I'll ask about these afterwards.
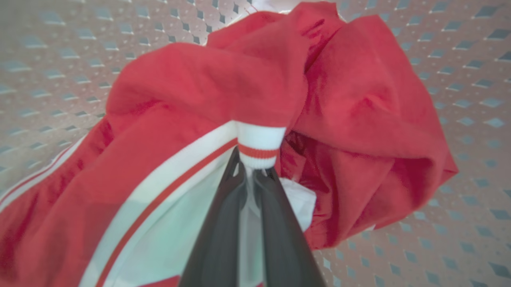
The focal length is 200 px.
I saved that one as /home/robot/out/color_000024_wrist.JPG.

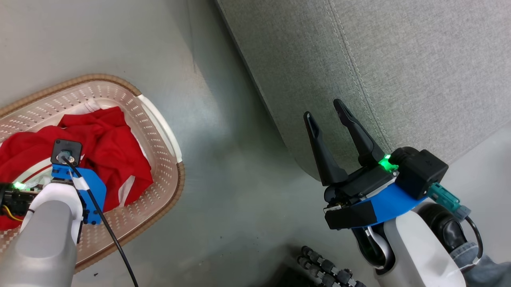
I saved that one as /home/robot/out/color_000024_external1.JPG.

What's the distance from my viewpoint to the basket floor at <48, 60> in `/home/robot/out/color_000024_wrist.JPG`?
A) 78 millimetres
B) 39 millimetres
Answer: A
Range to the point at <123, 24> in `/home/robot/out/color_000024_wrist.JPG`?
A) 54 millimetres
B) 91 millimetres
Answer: B
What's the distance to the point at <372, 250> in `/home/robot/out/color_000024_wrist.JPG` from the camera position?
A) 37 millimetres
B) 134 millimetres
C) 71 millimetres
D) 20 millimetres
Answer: B
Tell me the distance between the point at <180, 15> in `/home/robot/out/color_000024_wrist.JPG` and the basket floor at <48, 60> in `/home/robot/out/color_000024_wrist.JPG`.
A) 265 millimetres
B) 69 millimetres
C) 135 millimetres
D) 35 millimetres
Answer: B
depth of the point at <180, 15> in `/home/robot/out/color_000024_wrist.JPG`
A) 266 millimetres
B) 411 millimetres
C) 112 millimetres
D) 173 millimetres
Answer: C
